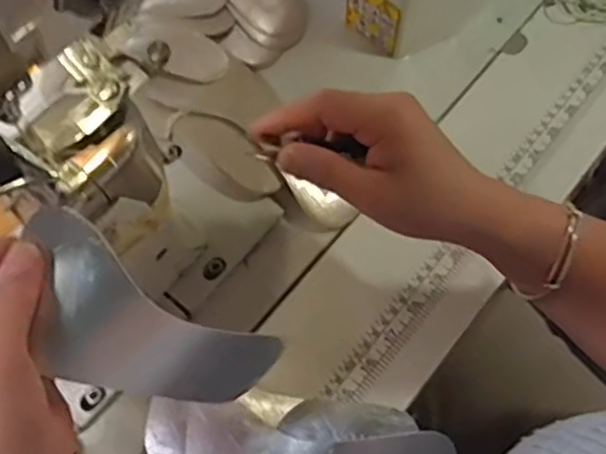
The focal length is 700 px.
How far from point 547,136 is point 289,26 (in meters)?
0.225

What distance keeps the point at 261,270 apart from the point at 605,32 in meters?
0.338

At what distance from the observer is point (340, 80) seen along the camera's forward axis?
58.3 cm

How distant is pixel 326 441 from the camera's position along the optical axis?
17.29 inches

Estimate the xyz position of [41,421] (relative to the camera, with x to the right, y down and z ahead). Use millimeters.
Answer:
(-112, 84, 314)

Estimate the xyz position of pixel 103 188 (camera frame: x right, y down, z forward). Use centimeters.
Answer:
(-9.4, -1.8, 34.1)

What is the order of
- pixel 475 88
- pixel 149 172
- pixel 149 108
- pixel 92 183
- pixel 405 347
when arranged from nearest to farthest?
1. pixel 92 183
2. pixel 149 172
3. pixel 405 347
4. pixel 149 108
5. pixel 475 88

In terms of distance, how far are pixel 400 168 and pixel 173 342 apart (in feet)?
0.471

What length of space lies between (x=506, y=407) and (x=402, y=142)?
34.5cm

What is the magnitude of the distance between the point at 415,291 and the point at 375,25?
210mm

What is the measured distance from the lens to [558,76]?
1.812ft

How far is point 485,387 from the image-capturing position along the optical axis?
2.028ft

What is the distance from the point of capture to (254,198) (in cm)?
51.2

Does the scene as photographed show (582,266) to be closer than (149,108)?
Yes

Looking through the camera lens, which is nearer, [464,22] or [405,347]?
[405,347]

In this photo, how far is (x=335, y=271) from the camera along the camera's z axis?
498 mm

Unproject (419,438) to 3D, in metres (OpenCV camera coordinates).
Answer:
(0.074, 0.134, 0.439)

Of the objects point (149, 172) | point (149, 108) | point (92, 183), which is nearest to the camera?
point (92, 183)

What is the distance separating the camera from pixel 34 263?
1.083ft

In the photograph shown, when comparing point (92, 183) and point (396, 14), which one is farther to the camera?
point (396, 14)

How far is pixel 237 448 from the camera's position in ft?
1.456

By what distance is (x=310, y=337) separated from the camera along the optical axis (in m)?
0.481
